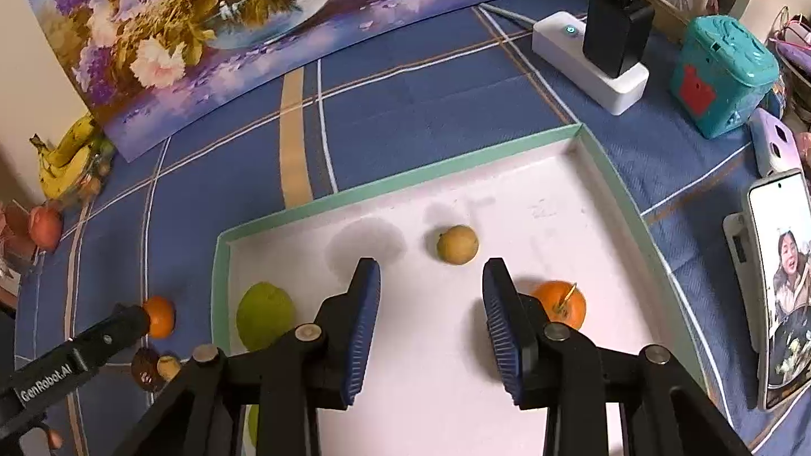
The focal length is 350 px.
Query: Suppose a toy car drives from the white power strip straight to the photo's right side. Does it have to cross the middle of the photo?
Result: no
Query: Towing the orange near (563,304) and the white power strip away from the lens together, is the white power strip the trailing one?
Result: no
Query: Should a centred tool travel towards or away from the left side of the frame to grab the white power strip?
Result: away from
